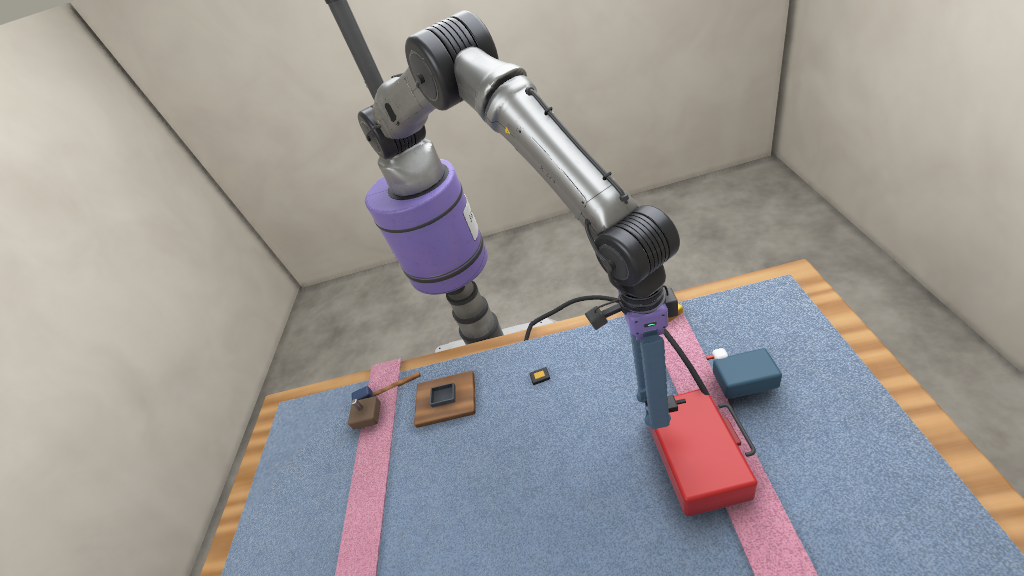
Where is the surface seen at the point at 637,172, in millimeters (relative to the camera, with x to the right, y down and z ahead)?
(775, -713, 2828)

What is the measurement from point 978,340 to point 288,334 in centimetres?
335.5

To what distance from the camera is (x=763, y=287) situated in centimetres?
125.0

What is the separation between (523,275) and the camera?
2668 mm

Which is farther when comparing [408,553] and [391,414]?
[391,414]

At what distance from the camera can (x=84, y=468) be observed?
1.620m

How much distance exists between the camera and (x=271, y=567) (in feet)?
3.492

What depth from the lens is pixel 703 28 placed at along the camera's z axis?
231.2cm

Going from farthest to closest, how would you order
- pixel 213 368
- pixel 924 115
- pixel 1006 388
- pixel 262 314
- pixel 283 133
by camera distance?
pixel 262 314, pixel 283 133, pixel 213 368, pixel 924 115, pixel 1006 388

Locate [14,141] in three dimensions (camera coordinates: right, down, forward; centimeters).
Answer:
(-181.8, -53.5, 167.4)

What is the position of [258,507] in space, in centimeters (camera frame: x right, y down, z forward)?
(-65.8, 57.0, 118.8)

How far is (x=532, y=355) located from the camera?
1299 millimetres

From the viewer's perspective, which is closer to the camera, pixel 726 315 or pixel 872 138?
pixel 726 315

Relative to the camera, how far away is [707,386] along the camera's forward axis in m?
1.083

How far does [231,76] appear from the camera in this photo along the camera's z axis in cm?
226.9

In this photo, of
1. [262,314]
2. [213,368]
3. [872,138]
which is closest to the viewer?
[872,138]

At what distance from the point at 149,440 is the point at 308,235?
1433 mm

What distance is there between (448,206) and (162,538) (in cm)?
179.1

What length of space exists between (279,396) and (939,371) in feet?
7.584

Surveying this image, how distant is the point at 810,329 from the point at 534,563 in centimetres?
84.6

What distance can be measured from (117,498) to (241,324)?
1038 millimetres

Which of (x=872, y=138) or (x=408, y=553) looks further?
(x=872, y=138)

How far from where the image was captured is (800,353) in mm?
1085
